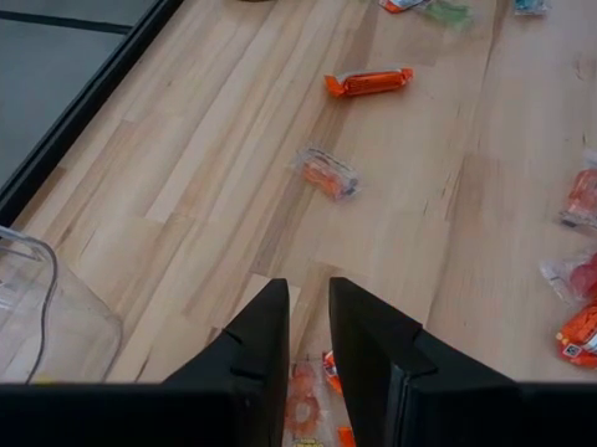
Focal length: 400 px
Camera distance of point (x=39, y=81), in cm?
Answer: 181.7
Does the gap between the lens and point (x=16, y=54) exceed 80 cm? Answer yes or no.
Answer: Yes.
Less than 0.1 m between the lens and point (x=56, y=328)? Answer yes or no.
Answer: No.
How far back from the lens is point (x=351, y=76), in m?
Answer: 0.399
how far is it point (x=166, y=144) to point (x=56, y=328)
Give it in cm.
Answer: 20.0
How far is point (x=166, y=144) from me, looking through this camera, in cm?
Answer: 40.4
